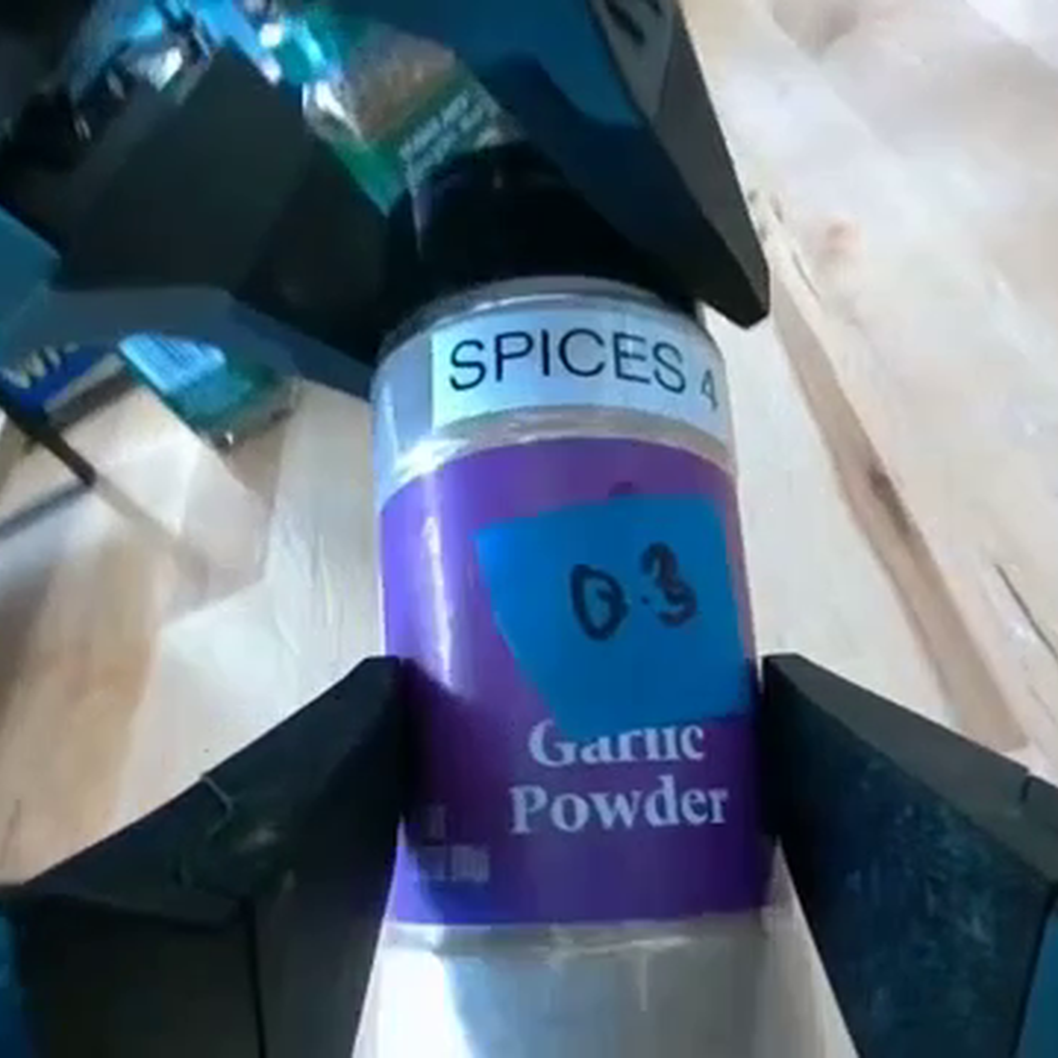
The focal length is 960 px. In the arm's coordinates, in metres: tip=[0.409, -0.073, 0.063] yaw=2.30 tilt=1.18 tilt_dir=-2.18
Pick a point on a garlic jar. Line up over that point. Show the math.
Garlic jar: pixel (580, 630)
Spot straight below the gripper: (584, 703)
Gap right in the picture ≈ 0.007 m
Gap up in the picture ≈ -0.005 m, ignoring height (the point only appears above the landing spot because of the viewpoint)
Picture right, in the arm's axes = (cos(yaw), sin(yaw)) = (cos(2.30), sin(2.30)) = (-0.666, 0.746)
Picture up, in the arm's axes = (-sin(yaw), cos(yaw)) = (-0.746, -0.666)
Move = gap right × picture right + gap up × picture up = 0.007 × (-0.666, 0.746) + (-0.005) × (-0.746, -0.666) = (-0.001, 0.009) m
Goal = tip + move = (0.409, -0.073) + (-0.001, 0.009) = (0.408, -0.064) m
Length of the move = √((-0.001)² + 0.009²) = 0.009 m
Already lined up (within 0.02 m)? 0.009 < 0.02, so yes
